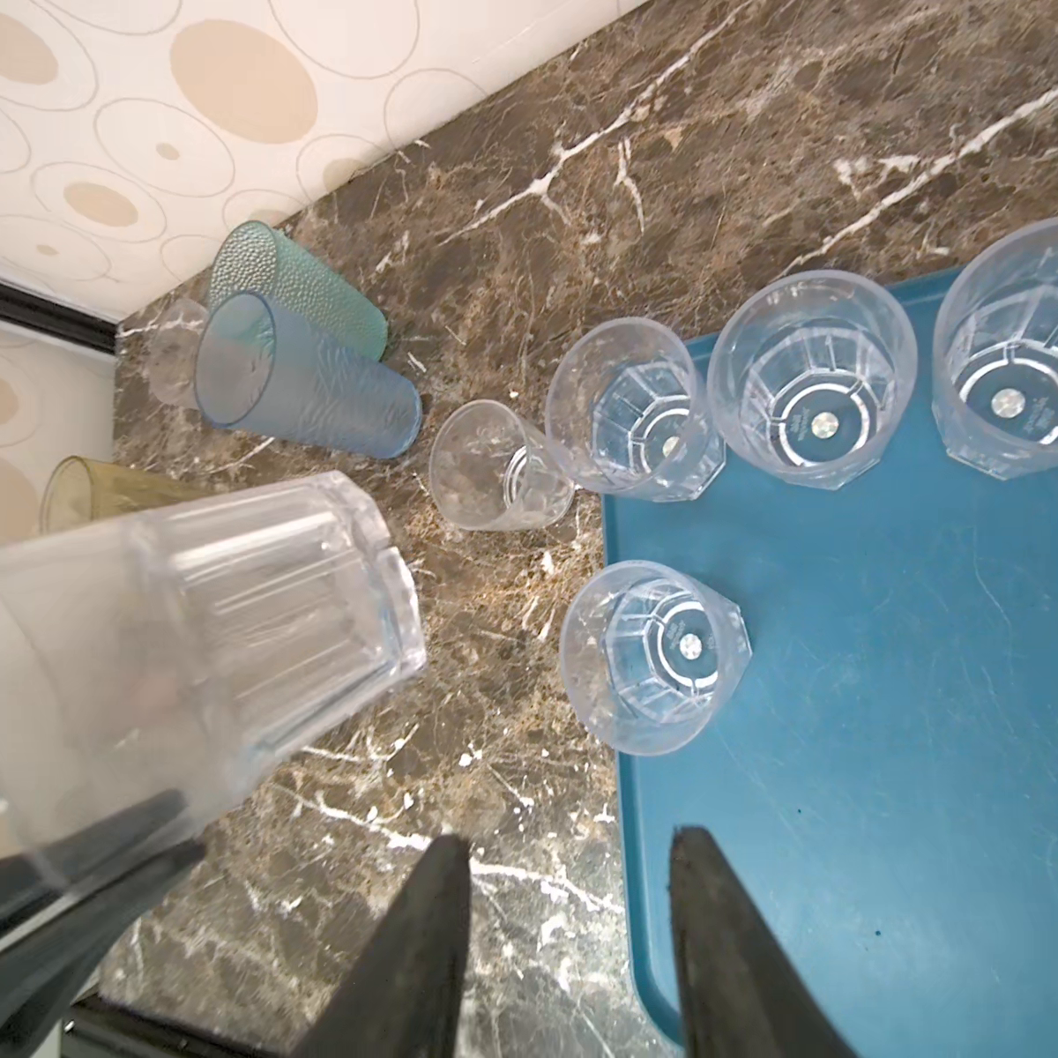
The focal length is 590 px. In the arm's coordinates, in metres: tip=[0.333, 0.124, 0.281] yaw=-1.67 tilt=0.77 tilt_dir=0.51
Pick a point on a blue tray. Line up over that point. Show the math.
Blue tray: at (962, 733)
Spot straight below the gripper: (807, 690)
Error right in the picture ≈ 0.070 m
Error up in the picture ≈ -0.015 m
Picture right, in the arm's axes = (cos(yaw), sin(yaw)) = (cos(-1.67), sin(-1.67)) = (-0.099, -0.995)
Picture up, in the arm's axes = (-sin(yaw), cos(yaw)) = (0.995, -0.099)
Move = error right * picture right + error up * picture up = 0.070 * (-0.099, -0.995) + (-0.015) * (0.995, -0.099) = (-0.022, -0.068) m
Goal = tip + move = (0.333, 0.124) + (-0.022, -0.068) = (0.311, 0.056) m
Distance to move = sqrt((-0.022)^2 + (-0.068)^2) = 0.071 m
Lined up to begin with (within 0.02 m)? 0.071 >= 0.02, so no
